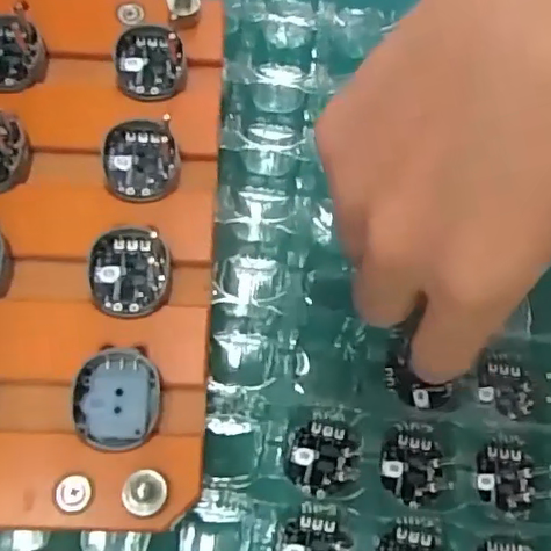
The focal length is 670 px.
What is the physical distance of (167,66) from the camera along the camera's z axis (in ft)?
0.795

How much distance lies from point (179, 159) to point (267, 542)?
0.442ft

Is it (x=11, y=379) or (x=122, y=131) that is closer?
(x=11, y=379)

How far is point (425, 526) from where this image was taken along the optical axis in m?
0.230

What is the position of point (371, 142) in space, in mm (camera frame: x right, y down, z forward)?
(26, -35, 179)

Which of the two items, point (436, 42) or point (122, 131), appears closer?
point (436, 42)

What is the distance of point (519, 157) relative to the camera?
16.3 centimetres

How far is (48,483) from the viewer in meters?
0.192

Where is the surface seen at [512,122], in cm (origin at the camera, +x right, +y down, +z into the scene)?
(5.7, -3.7, 16.2)

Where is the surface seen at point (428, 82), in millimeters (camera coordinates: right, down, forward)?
(38, -48, 170)

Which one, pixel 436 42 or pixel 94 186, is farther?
pixel 94 186

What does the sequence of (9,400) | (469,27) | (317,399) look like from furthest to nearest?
(317,399) > (9,400) > (469,27)

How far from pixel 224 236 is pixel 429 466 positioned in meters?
0.116

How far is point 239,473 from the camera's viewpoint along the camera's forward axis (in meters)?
0.234

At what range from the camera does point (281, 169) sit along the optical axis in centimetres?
27.8

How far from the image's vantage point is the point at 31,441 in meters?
0.196

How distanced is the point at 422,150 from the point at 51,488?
0.454ft

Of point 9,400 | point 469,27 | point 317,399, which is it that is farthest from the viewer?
point 317,399

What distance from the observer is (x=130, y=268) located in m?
0.215

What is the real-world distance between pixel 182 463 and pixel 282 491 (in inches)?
1.97

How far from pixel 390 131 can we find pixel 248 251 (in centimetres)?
10.4

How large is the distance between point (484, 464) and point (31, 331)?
161 mm

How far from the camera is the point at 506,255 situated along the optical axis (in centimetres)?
16.5
